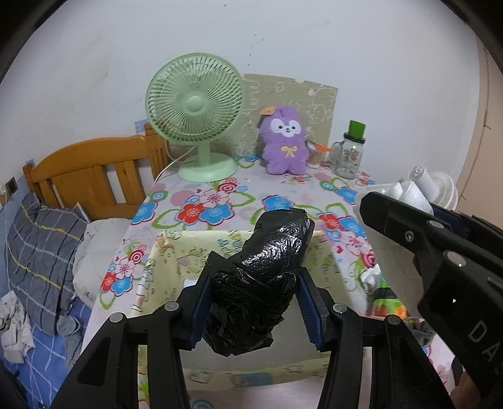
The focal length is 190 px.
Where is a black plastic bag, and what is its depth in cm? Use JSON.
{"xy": [254, 286], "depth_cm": 10.1}
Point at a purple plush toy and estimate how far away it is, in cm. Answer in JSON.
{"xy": [285, 152], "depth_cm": 50.7}
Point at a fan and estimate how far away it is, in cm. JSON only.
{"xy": [194, 95], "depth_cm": 31.1}
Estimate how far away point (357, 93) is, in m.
0.500
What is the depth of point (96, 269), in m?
0.336
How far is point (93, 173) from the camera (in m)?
0.560
